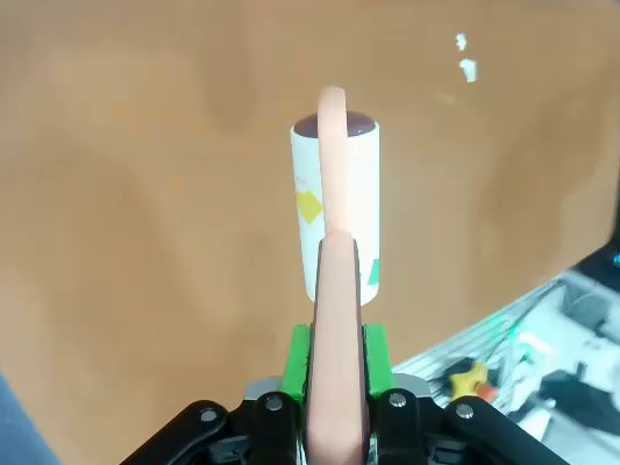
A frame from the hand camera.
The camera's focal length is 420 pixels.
### Kindly provide the distance between the spot at (x=99, y=250) and the scraps at (x=469, y=70).
I'd say 18.8 inches.

### Which of the spot at (x=87, y=88) and the spot at (x=240, y=385) is the camera farther from?
The spot at (x=240, y=385) is the more distant one.

### Next, the distance between the spot at (x=113, y=234) and the spot at (x=240, y=385).
~9.3 inches

### I'd like to know which is nearer the camera: the spot at (x=183, y=0) or the scraps at (x=469, y=70).
the spot at (x=183, y=0)

